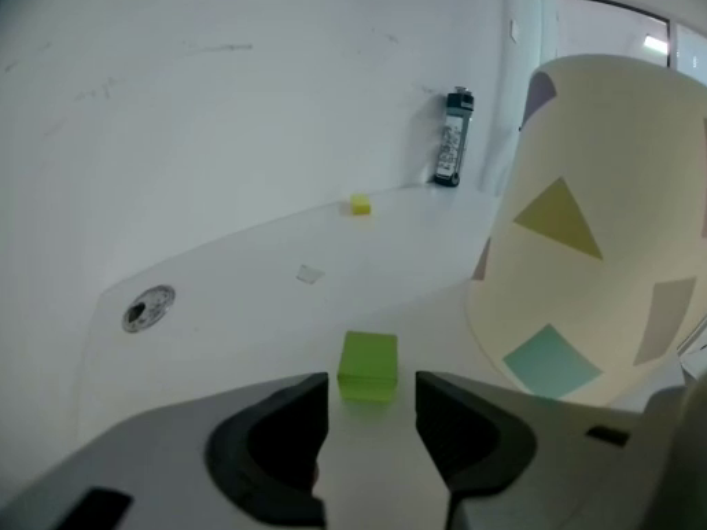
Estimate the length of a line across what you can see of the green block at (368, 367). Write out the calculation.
Real size ≈ 3.3 cm
Opposite edges: (338, 365), (397, 370)
Size in the image = √((397 - 338)² + (370 - 365)²) = 59 px
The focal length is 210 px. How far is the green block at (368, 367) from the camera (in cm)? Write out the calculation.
Distance from the camera = focal length · real size / size in the image = 210 · 3.3 / 59 = 11.7 cm
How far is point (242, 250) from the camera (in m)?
0.233
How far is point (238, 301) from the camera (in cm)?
17.3
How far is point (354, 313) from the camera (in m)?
0.176
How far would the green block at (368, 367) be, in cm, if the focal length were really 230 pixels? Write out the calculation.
Distance from the camera = focal length · real size / size in the image = 230 · 3.3 / 59 = 12.9 cm
